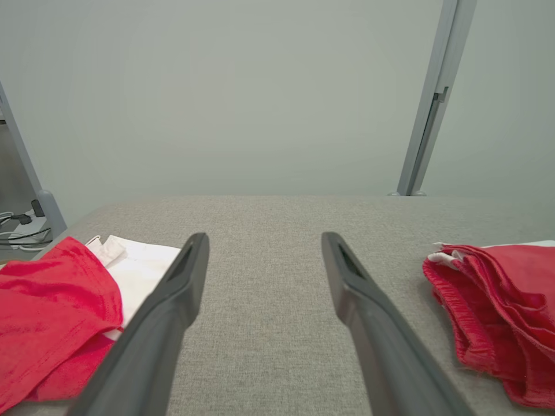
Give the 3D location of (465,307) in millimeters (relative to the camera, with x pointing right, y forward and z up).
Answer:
(141, 209, -75)

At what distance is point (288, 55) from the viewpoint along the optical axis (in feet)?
2.018

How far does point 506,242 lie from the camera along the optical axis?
1.094 feet

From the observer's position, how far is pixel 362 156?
72.6cm

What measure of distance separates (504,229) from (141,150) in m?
0.739

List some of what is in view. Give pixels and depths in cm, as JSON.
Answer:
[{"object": "folded garment", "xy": [525, 300], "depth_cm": 17.1}]

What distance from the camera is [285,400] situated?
17.9cm

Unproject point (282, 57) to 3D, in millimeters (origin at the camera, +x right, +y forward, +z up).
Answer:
(12, 617, 321)

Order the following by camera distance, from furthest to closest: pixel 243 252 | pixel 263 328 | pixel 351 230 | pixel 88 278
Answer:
1. pixel 351 230
2. pixel 243 252
3. pixel 88 278
4. pixel 263 328

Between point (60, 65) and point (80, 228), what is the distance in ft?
1.485

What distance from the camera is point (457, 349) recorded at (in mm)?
195

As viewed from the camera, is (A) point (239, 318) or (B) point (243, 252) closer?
(A) point (239, 318)

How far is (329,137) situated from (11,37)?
2.394 ft

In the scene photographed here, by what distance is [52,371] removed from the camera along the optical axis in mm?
173

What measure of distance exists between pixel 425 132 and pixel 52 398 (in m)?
0.805

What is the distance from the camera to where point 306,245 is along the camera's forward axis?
325mm

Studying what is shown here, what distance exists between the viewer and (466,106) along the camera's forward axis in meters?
0.674
